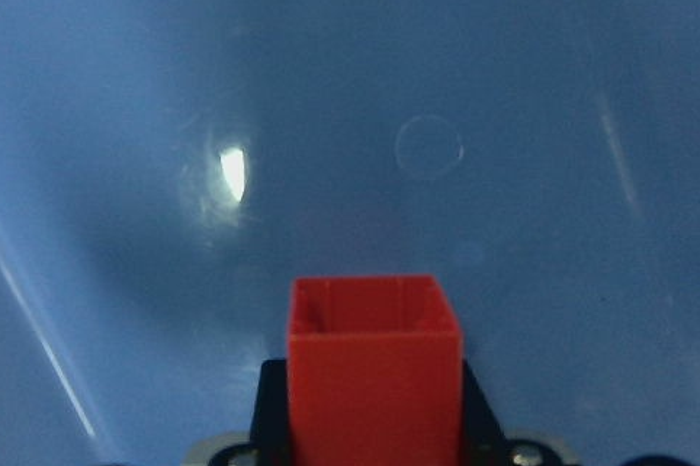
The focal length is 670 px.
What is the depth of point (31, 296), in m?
0.17
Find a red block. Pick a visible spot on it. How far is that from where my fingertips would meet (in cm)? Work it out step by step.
Where the fingertips would meet: at (363, 400), depth ≈ 16.0 cm
Red block: at (373, 341), depth ≈ 12.2 cm
Forward = object depth - fingertip depth = 12.2 - 16.0 = -3.8 cm
Right of the fingertips ≈ -0.1 cm
Down from the fingertips ≈ -2.4 cm
Total distance = √(forward² + right² + down²) = √((-3.8)² + (-0.1)² + (-2.4)²) = 4.5 cm
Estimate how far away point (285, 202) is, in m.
0.17
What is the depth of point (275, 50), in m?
0.16
